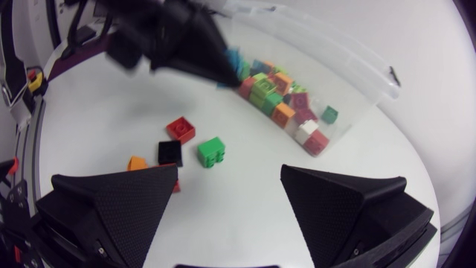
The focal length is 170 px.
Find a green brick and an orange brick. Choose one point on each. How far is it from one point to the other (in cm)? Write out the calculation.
Green brick: at (273, 100), depth ≈ 27.5 cm
Orange brick: at (283, 114), depth ≈ 27.1 cm
Difference in the image plane ≈ 2.9 cm
Depth difference = 27.5 - 27.1 = 0.4 cm
Distance = √(difference in the image plane² + depth difference²) = √(2.9² + 0.4²) = 2.9 cm
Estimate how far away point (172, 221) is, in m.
0.171
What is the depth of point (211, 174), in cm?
22.2
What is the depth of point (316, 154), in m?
0.251
